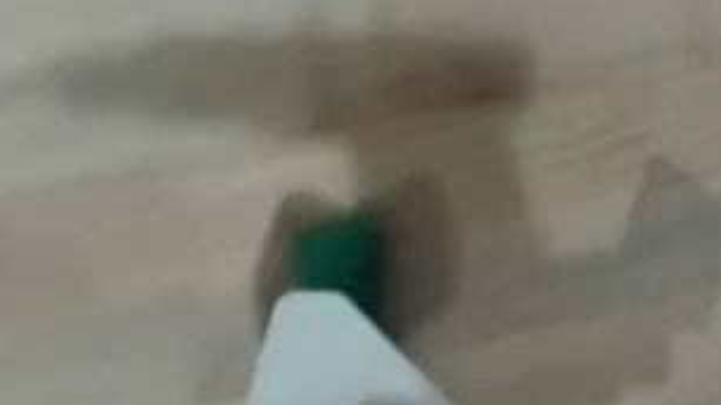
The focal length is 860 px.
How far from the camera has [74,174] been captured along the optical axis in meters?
0.326

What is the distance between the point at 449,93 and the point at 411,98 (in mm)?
15

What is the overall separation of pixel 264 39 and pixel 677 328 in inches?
7.98

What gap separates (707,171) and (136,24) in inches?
9.03

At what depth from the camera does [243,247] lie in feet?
1.088

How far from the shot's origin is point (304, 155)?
33.1 cm

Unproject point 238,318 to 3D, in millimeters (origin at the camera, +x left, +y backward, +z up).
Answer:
(44, -333, -43)

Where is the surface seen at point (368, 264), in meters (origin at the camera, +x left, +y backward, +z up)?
(-0.004, -0.315, -0.022)

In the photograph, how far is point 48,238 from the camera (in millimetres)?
326

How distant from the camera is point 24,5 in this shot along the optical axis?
0.321m

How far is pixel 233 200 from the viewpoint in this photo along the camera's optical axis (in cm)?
33.0

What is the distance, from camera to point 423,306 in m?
0.338

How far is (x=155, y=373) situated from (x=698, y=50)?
0.247m

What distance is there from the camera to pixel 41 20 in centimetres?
32.2

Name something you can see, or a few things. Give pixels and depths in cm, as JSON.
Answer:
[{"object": "vegetable", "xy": [333, 249], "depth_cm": 30.9}]

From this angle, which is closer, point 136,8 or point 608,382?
point 136,8
